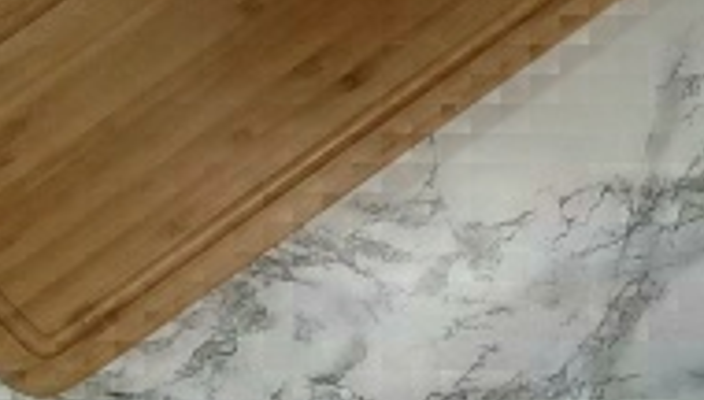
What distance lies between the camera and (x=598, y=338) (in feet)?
1.601

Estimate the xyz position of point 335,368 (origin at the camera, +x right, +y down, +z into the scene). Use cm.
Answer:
(-0.7, 7.1, 48.9)

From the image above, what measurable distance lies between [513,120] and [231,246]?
0.131 metres

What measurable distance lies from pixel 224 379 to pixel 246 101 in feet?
0.388

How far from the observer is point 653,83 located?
1.603 ft

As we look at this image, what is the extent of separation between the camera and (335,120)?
0.474 m

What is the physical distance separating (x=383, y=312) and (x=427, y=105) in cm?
9.0

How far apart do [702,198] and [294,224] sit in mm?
172

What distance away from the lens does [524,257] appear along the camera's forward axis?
1.605 ft

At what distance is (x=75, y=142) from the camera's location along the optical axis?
47.5 centimetres

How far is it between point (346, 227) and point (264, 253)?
0.036m

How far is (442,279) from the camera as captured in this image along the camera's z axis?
1.605ft

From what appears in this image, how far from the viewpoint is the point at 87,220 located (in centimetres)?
47.6

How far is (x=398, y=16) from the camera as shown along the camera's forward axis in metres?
0.473

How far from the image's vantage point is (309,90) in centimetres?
47.4

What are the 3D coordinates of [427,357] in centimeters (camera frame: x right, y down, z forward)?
(3.2, 6.6, 48.9)

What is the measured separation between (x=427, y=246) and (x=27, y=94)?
0.592ft

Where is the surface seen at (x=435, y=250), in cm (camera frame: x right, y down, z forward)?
(3.5, 2.1, 48.9)
